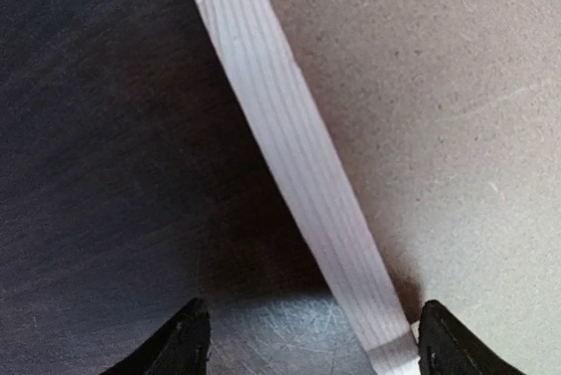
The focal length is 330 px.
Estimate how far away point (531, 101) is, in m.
0.104
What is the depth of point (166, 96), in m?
0.088
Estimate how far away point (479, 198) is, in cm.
10.8
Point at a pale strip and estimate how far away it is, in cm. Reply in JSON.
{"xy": [270, 89], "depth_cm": 8.5}
